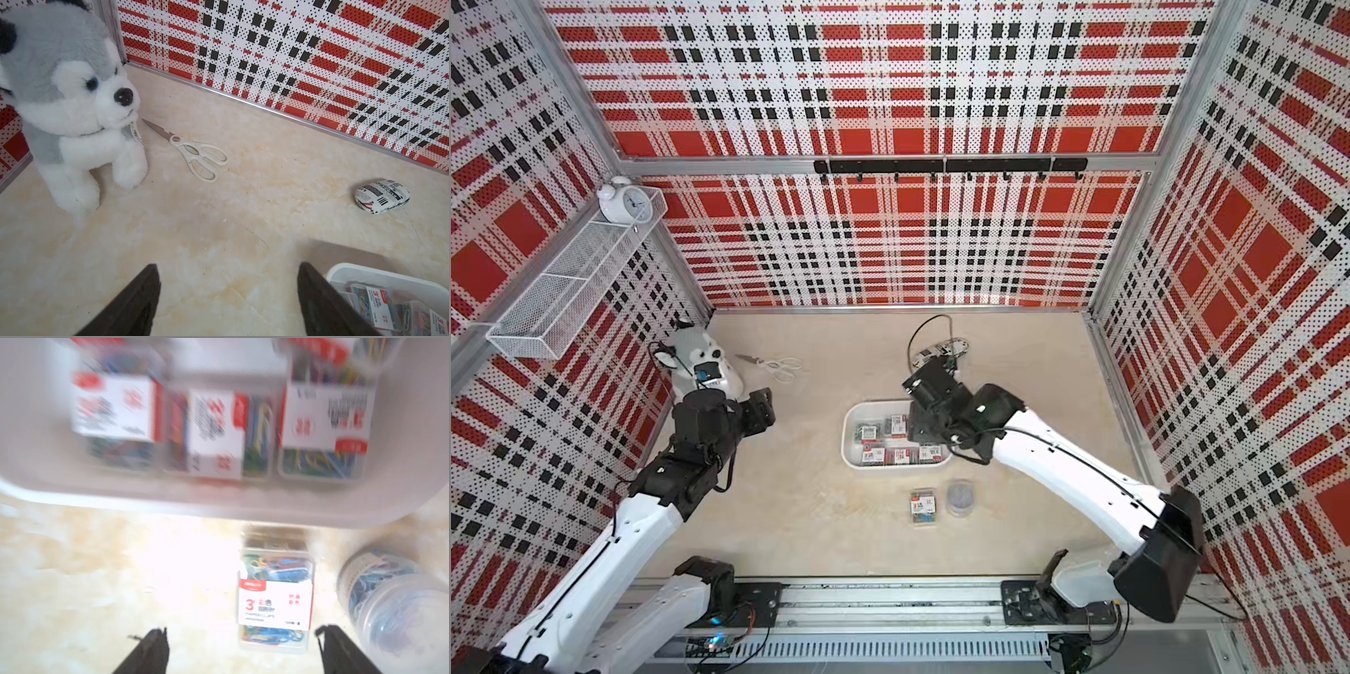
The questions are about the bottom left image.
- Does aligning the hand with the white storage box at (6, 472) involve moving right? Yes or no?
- No.
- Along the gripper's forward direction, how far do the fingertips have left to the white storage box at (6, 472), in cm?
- About 5.5 centimetres.
